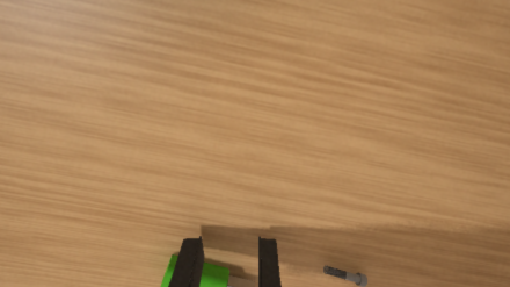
Calculate the gripper-frame translation, excluding approach, that aligns the gripper with the bolt located at <356, 277>.
4.8 centimeters to the right and 1.9 centimeters down should do it.
How long is a straight line from the fingertips to the USB stick located at <216, 286>?
About 1.9 centimeters from the USB stick located at <216, 286>.
Does the end effector need a leftward or rightward shift to align with pixel <63, 99>?
Left!
I need the approach-axis distance from the fingertips to pixel <63, 99>.
Pixel <63, 99> is 0.7 centimeters ahead.
